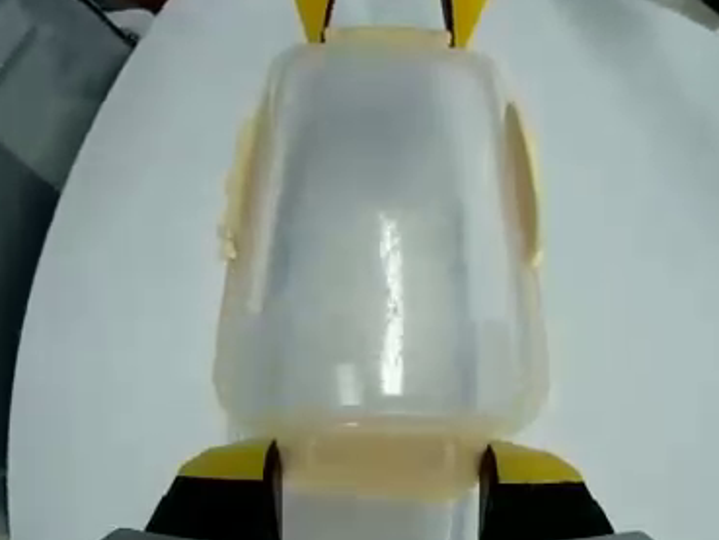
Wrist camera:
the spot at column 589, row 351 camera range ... 0.220m
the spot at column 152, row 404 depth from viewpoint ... 0.200m
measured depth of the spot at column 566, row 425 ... 0.202m
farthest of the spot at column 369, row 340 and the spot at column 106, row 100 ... the spot at column 106, row 100
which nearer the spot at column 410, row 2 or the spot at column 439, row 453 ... the spot at column 439, row 453
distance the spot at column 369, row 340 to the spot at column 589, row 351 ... 0.141m
